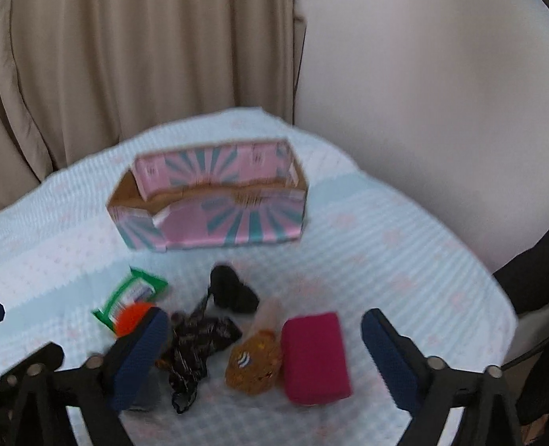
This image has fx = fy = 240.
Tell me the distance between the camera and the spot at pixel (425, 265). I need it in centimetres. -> About 35.5 centimeters from the camera.
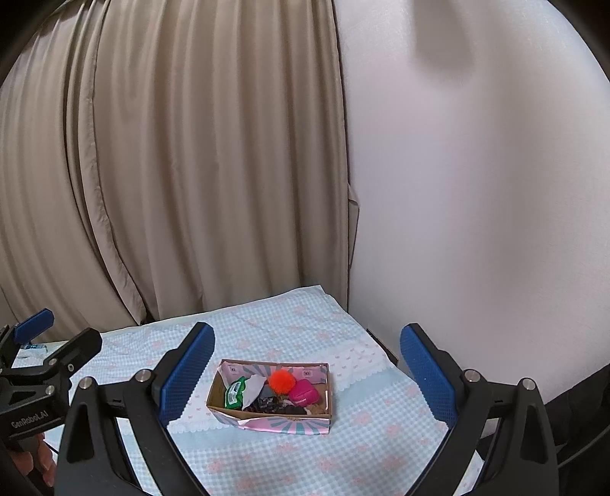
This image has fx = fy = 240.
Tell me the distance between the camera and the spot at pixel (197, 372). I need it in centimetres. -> About 8.8 centimeters from the camera.
